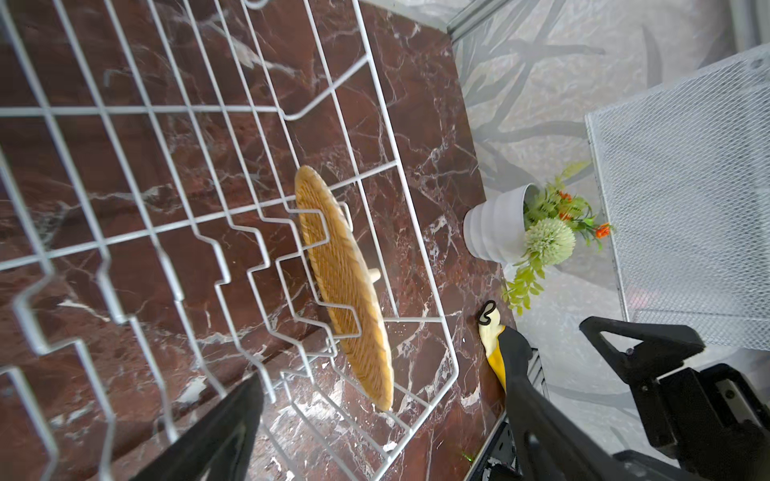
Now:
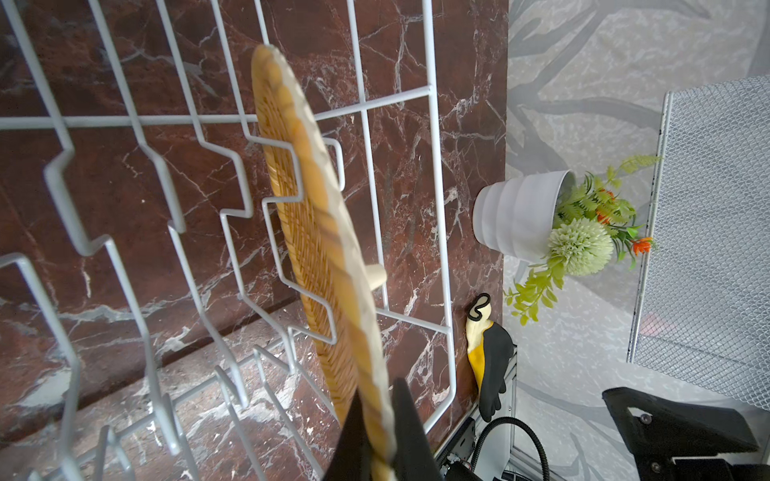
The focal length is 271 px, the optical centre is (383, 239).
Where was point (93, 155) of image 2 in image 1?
[207, 239]
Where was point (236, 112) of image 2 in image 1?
[279, 196]
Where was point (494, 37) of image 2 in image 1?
[450, 98]
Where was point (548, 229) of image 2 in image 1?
[522, 233]
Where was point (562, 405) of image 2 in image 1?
[595, 399]
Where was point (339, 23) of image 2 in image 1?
[336, 124]
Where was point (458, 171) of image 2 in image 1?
[443, 202]
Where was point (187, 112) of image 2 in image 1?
[253, 202]
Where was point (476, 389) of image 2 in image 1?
[503, 392]
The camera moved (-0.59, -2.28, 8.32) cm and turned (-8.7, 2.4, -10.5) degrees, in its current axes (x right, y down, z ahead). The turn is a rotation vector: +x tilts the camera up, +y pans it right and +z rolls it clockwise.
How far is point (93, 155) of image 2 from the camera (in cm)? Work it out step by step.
In image 1: (207, 239)
Lens distortion: small
With the camera's turn undone = (207, 239) rotated by (8.7, -2.4, 10.5) degrees = (193, 162)
Shift in x = 193 - 93 = 100 px
Pixels from centre = 193 - 383 = -190 px
Depth = (focal length * move right - pixels from centre * move ahead) / shift = (271 * (-0.59) - (-190) * 8.32) / 100 = (-159.89 - (-1580.8)) / 100 = 1420.91 / 100 = 14.2 cm
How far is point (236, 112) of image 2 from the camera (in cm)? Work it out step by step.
In image 1: (279, 196)
Lens distortion: small, but non-square pixels can throw off triangulation
Depth: about 18.3 cm
